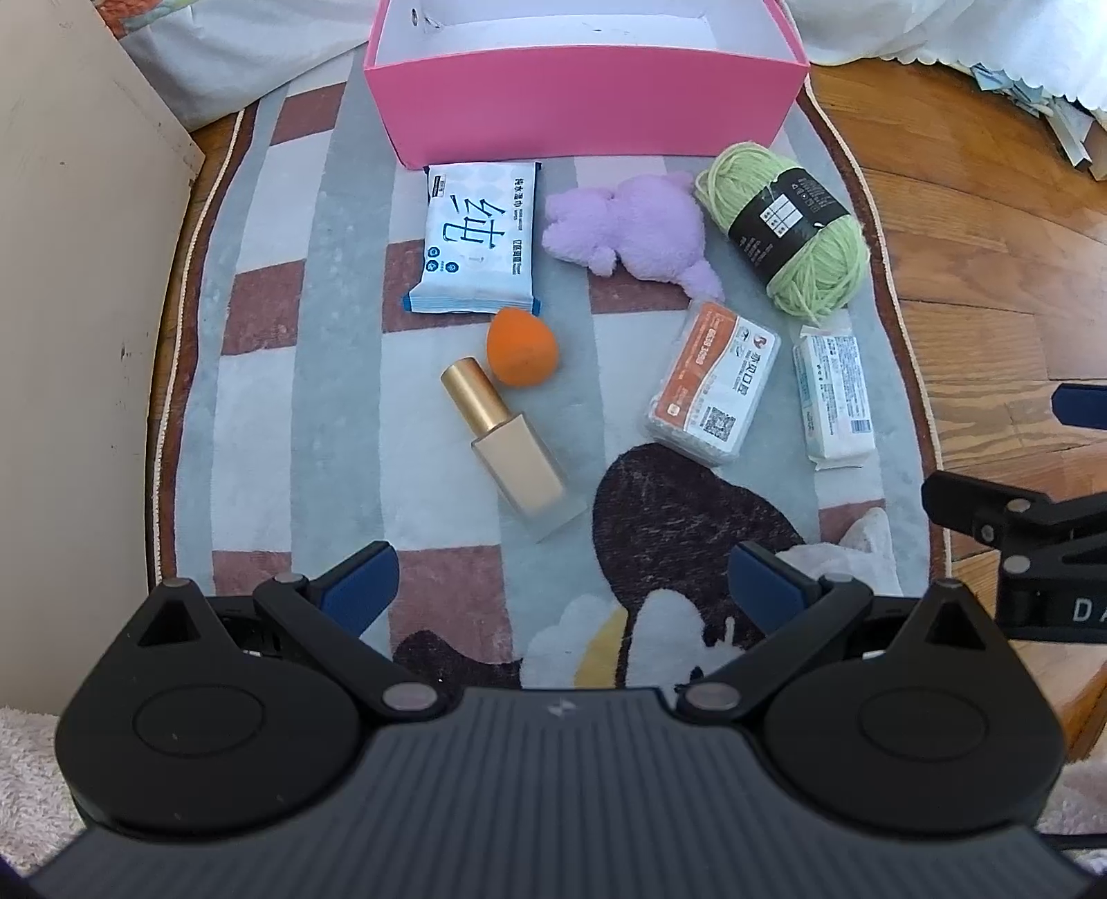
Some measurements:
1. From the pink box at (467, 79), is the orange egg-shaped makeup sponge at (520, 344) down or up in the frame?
down
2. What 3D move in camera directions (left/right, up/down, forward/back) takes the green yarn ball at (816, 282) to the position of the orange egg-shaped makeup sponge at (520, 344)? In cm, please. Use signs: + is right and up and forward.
(-17.5, -4.0, +1.3)
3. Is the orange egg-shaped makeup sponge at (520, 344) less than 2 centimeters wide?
no
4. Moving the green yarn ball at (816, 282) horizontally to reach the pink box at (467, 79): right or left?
left
